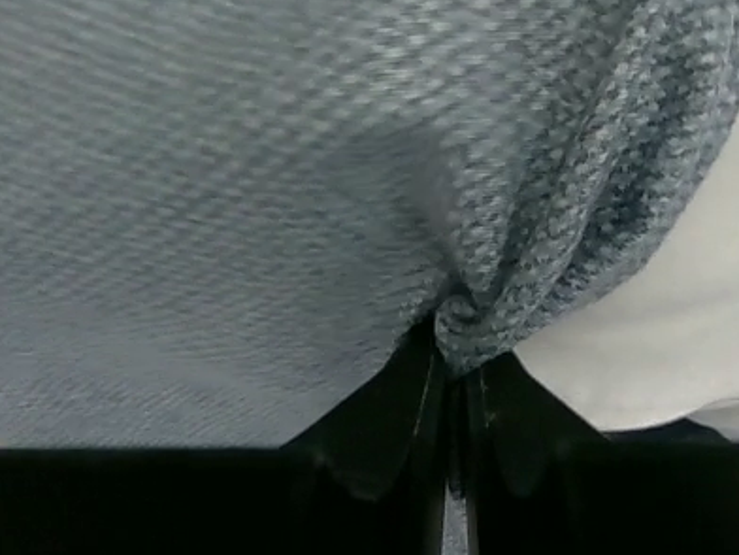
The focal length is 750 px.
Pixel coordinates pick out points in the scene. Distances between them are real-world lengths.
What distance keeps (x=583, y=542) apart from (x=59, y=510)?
0.023 meters

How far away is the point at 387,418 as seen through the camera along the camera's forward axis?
0.091 meters

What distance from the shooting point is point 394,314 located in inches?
5.53

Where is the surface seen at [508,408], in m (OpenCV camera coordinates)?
(0.018, 0.016, 0.092)

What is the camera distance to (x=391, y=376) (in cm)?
10.6

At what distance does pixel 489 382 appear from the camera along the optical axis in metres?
0.102

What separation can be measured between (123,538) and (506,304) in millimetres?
90

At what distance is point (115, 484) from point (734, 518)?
27 mm

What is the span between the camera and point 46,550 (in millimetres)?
33

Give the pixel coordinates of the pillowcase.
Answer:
(289,97)

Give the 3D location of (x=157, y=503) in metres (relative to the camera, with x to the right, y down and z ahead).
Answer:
(-0.009, 0.010, 0.034)

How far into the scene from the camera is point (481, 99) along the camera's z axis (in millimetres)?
110

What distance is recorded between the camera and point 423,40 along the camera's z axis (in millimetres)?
109

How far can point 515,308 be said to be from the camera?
0.381 ft
